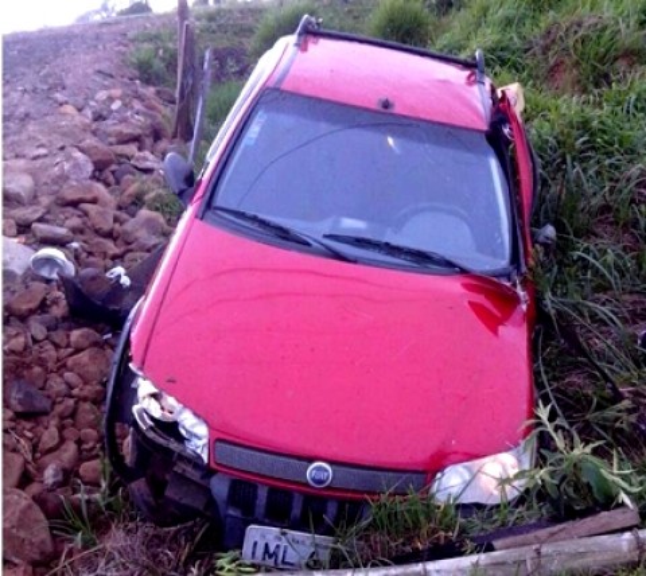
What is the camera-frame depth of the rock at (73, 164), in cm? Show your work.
Edge pixels: (53, 167), (94, 167)
Real size parallel to the image plane: about 25.6 cm
Size in the image = 94 - 53 = 41 px
Focal length: about 1010 px
Distance from the camera = focal length * real size / size in the image = 1010 * 25.6 / 41 = 630.6 cm
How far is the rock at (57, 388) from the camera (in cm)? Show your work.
Edge pixels: (50, 375), (64, 397)
Real size parallel to the image plane: about 11.2 cm
Size in the image = sqrt((64 - 50)^2 + (397 - 375)^2) = 26 px
Distance from the camera = focal length * real size / size in the image = 1010 * 11.2 / 26 = 435.1 cm
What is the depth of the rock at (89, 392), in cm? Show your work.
Edge pixels: (71, 392), (104, 392)
Real size parallel to the image plane: about 14.7 cm
Size in the image = 104 - 71 = 33 px
Distance from the camera = focal length * real size / size in the image = 1010 * 14.7 / 33 = 449.9 cm
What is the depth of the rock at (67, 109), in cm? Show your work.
Edge pixels: (58, 109), (78, 111)
Real size parallel to the image plane: about 14.5 cm
Size in the image = sqrt((78 - 58)^2 + (111 - 109)^2) = 20 px
Distance from the camera = focal length * real size / size in the image = 1010 * 14.5 / 20 = 732.2 cm
